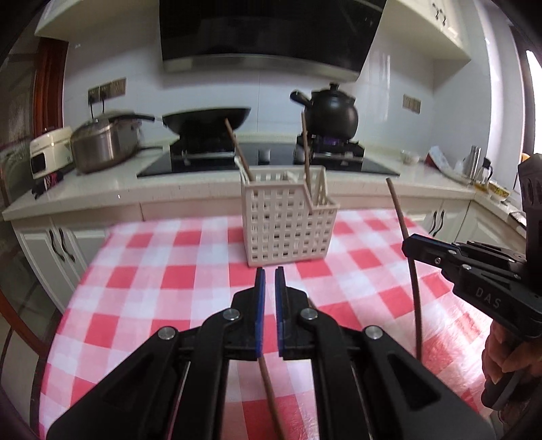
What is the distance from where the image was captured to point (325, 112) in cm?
62.0

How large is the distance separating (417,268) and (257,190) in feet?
1.120

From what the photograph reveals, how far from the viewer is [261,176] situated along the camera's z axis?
343 millimetres

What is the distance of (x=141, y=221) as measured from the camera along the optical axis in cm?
45.2

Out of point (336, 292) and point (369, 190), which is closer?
point (336, 292)

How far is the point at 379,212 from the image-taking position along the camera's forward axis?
0.551m

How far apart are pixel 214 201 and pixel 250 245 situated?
7.61 inches

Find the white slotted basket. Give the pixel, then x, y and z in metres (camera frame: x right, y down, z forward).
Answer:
[288, 227], at (0.027, 0.007, 0.315)

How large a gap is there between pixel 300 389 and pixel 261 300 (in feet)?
0.534

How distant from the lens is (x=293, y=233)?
0.318 m

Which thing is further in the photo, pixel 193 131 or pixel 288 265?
pixel 193 131

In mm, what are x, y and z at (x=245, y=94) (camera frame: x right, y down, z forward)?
(-117, -599, 839)

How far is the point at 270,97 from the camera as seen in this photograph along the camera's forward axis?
0.865m

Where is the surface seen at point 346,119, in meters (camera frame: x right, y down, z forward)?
(0.260, -0.353, 0.623)

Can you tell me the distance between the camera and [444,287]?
0.281m

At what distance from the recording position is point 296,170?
34.9 centimetres

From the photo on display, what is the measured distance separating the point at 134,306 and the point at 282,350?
0.280m

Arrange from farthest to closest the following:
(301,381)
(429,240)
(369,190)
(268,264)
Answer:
(369,190) > (268,264) > (301,381) > (429,240)

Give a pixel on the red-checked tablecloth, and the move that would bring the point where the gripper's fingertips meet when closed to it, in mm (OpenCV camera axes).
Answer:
[142, 281], offset (-209, 61, 157)
